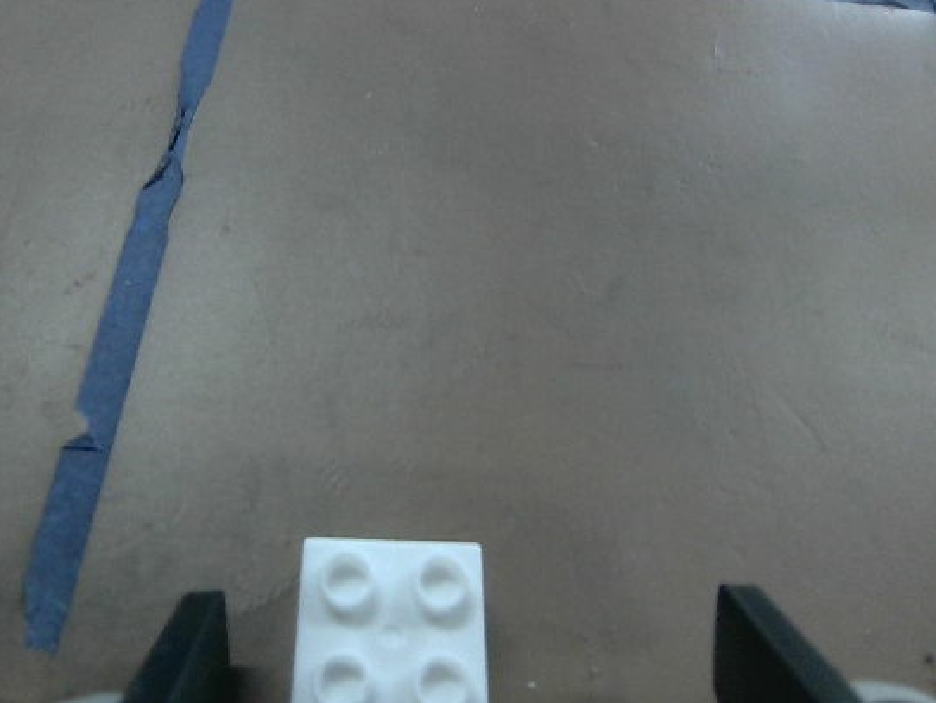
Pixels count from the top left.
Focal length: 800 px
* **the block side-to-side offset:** 15 millimetres to the left
